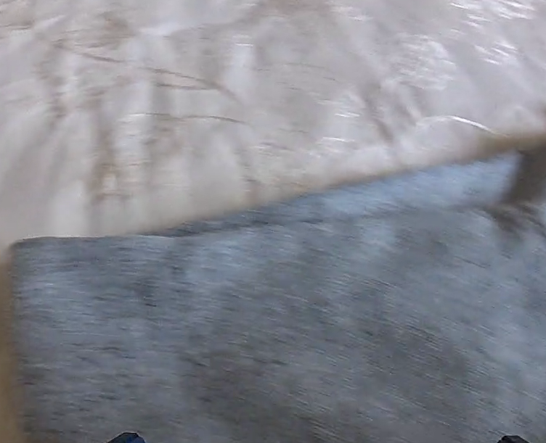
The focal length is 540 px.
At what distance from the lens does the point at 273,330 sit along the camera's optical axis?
0.635 ft

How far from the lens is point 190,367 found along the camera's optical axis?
0.181 m

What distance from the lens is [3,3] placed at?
309 mm

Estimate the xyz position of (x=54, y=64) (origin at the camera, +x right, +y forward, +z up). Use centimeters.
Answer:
(-12.1, 27.4, 9.1)

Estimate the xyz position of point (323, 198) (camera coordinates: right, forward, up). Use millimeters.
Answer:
(22, 233, 10)

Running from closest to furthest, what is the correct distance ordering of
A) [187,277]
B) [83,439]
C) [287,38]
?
1. [83,439]
2. [187,277]
3. [287,38]

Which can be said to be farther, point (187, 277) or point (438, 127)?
point (438, 127)

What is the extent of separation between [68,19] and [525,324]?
0.301 m

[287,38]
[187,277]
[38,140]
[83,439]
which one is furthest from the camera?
[287,38]

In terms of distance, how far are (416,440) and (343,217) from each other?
0.098m

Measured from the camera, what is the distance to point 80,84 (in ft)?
0.873

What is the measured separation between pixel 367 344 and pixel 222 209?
0.269 ft

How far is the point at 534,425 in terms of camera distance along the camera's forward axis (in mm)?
179

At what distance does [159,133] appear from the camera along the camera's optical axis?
0.819 ft

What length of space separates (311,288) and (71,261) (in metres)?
0.094

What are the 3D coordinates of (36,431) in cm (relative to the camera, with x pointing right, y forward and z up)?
(-8.2, 16.1, -6.8)

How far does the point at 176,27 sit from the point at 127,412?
0.732 ft

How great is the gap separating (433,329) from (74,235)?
0.149 metres

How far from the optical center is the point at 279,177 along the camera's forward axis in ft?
0.790

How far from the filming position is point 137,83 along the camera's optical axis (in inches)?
10.61

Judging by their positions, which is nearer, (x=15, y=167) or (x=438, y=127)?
(x=15, y=167)

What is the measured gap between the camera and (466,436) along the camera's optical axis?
0.175 m

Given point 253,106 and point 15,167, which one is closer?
point 15,167
